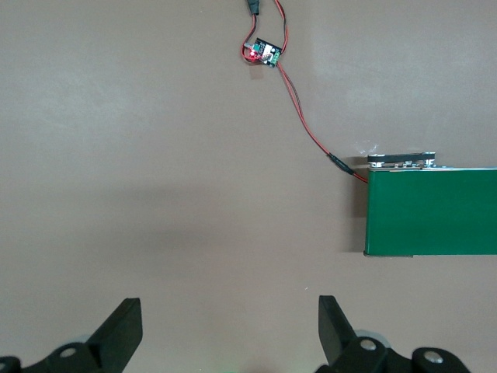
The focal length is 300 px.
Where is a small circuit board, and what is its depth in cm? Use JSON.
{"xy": [265, 52], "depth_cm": 52.7}
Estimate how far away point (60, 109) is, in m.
0.576
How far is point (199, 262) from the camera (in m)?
0.620
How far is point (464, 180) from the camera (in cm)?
49.2
